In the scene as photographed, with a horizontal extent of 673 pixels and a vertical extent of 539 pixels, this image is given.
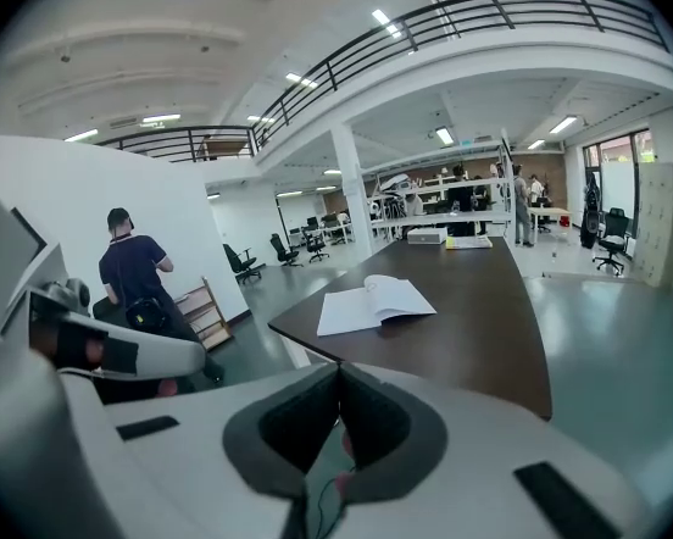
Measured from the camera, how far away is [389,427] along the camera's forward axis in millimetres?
60

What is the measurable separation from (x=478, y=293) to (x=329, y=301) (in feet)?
1.714

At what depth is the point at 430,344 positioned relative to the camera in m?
0.378

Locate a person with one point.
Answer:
(137, 277)

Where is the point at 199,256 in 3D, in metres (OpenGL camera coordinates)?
(-1.638, 0.161, -1.915)

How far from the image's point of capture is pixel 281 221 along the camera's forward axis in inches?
221.11

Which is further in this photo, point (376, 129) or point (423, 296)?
point (376, 129)

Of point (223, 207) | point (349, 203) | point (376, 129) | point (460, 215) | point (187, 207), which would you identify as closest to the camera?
point (187, 207)

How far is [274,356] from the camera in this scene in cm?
152.8

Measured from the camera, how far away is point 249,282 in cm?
413.4

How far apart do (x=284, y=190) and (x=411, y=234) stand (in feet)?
17.928

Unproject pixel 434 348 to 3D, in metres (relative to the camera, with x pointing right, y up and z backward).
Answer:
(0.221, -0.177, -0.364)

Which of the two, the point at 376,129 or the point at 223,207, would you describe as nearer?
the point at 376,129

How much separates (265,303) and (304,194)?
4606 millimetres

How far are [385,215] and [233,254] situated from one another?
11.409 feet

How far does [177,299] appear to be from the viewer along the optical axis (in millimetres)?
1537

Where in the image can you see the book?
(377, 305)

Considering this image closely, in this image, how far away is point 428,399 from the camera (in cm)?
5.8

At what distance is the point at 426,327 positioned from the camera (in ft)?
1.433
